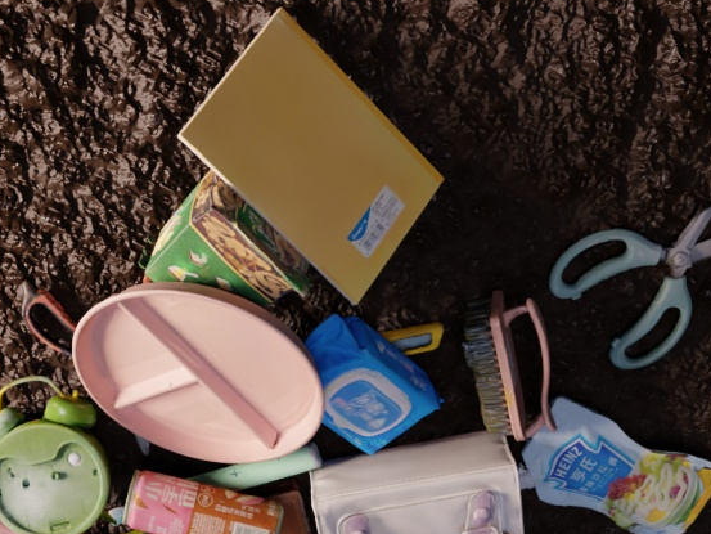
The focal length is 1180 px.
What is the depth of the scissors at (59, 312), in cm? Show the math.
Opposite edges: (20, 302), (151, 444)
Real size across the view ≈ 18.0 cm
Size in the image = √((151 − 20)² + (444 − 302)²) = 193 px
Distance = focal length × real size ÷ size in the image = 1180 × 18.0 ÷ 193 = 110.1 cm
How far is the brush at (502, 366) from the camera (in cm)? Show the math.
Opposite edges: (495, 291), (524, 440)
Real size across the view ≈ 14.1 cm
Size in the image = √((524 − 495)² + (440 − 291)²) = 152 px
Distance = focal length × real size ÷ size in the image = 1180 × 14.1 ÷ 152 = 109.5 cm
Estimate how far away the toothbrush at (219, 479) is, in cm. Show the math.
Opposite edges: (107, 512), (319, 454)
Real size across the view ≈ 21.6 cm
Size in the image = √((319 − 107)² + (512 − 454)²) = 220 px
Distance = focal length × real size ÷ size in the image = 1180 × 21.6 ÷ 220 = 115.9 cm
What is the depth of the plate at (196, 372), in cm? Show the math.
Opposite edges: (73, 332), (322, 416)
Real size across the view ≈ 23.2 cm
Size in the image = √((322 − 73)² + (416 − 332)²) = 263 px
Distance = focal length × real size ÷ size in the image = 1180 × 23.2 ÷ 263 = 104.1 cm
